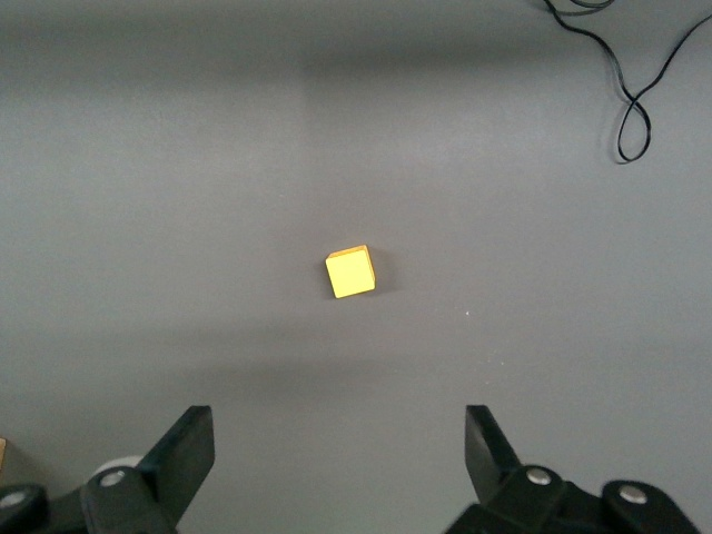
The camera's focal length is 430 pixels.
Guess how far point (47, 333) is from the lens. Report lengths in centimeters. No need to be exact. 61
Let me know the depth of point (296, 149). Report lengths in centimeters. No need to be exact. 55
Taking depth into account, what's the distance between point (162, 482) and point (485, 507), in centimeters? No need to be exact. 8
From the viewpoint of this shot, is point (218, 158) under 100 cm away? yes
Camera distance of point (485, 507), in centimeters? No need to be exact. 9
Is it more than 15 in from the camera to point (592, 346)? yes
